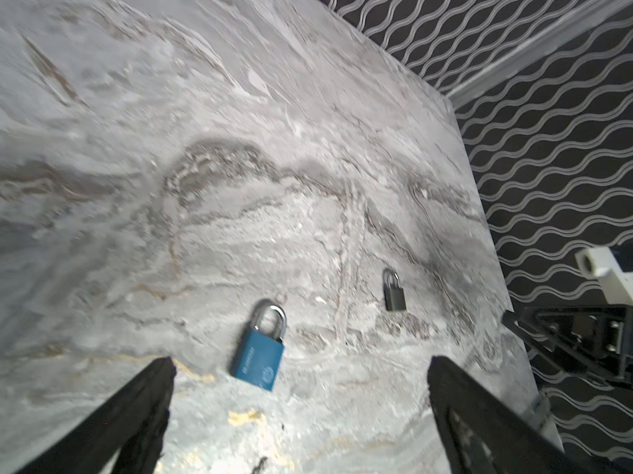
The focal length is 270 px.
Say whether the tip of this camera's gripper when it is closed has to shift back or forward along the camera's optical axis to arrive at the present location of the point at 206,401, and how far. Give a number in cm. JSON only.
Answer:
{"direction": "forward", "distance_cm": 10.2}

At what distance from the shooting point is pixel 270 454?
0.724 ft

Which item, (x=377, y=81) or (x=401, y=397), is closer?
(x=401, y=397)

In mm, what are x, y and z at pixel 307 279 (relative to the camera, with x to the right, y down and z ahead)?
(-11, 41, 284)

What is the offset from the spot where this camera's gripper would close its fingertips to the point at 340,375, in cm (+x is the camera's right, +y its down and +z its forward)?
(2.9, 8.7, 18.7)

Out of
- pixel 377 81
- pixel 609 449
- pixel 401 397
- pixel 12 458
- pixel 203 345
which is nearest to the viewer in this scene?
pixel 12 458

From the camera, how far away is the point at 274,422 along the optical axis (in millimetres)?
228

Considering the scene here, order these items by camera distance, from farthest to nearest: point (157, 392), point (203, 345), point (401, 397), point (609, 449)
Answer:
point (609, 449) → point (401, 397) → point (203, 345) → point (157, 392)

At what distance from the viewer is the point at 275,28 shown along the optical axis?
1.140 feet

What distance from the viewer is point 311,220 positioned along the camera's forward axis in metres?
0.308

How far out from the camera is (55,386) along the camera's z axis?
0.489 ft

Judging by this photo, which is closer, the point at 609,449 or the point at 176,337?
the point at 176,337

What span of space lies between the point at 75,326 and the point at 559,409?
86.6 cm

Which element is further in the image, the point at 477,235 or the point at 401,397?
the point at 477,235

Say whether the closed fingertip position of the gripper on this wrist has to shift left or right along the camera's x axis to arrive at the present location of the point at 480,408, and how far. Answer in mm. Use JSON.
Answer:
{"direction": "right", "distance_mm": 49}

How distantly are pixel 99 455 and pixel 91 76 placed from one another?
24.4 cm

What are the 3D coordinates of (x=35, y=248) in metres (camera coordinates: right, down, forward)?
(-0.172, 0.007, 0.154)

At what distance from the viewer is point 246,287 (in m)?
0.238

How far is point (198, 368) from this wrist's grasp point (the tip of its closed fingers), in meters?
0.140

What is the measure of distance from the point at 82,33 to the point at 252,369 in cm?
28.4

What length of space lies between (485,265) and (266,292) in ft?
1.810

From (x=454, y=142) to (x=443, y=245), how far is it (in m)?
0.335

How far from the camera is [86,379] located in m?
0.158

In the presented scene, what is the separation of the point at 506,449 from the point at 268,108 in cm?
32.0

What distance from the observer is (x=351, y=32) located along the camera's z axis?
484mm

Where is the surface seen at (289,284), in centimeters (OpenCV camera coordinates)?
(-2.8, 4.4, 26.9)

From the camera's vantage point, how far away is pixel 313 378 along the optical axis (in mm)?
263
